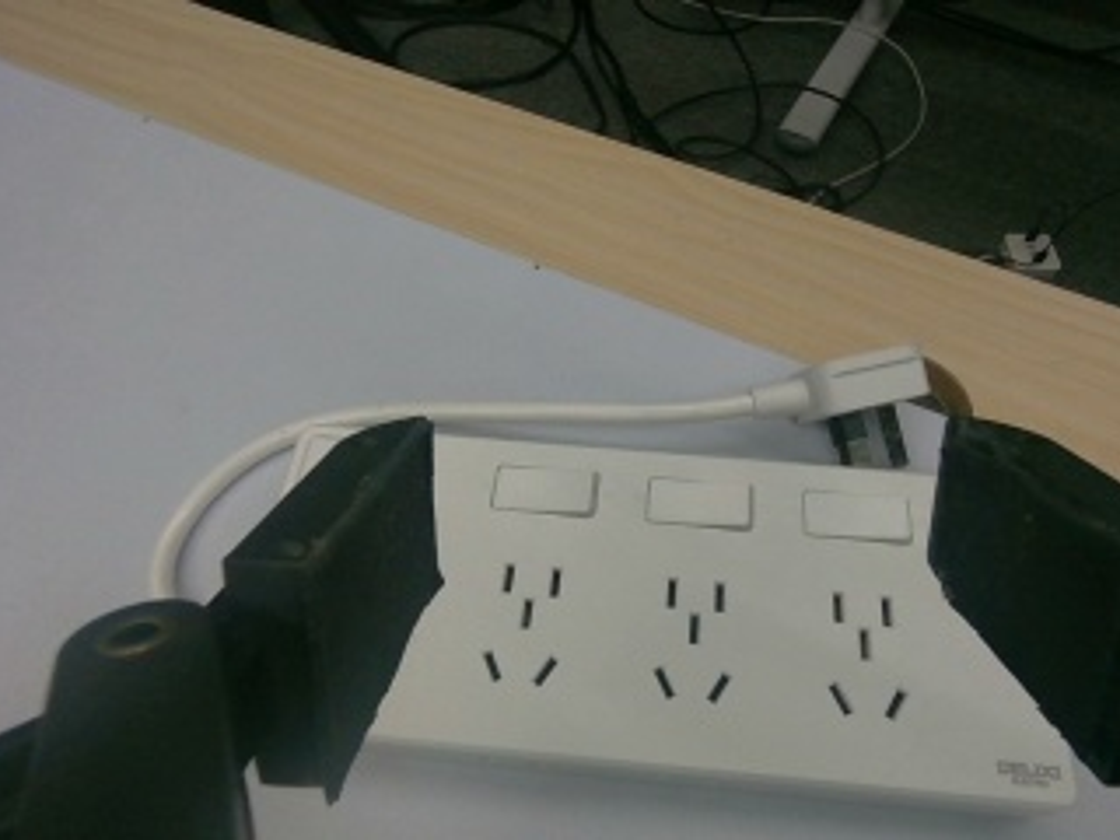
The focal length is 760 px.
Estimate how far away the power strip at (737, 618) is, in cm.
20.2
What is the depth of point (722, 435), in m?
0.257
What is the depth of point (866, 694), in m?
0.189
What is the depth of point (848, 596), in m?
0.202
